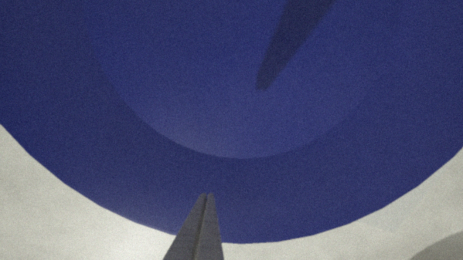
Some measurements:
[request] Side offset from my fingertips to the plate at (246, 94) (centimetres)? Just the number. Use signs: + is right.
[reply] 2
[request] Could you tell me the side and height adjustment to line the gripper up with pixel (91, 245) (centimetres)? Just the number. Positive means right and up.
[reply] -10, -8
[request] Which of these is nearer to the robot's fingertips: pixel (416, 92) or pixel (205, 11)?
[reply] pixel (205, 11)
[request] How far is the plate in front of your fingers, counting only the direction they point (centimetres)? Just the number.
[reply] 3
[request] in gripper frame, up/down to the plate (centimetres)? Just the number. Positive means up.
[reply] 4
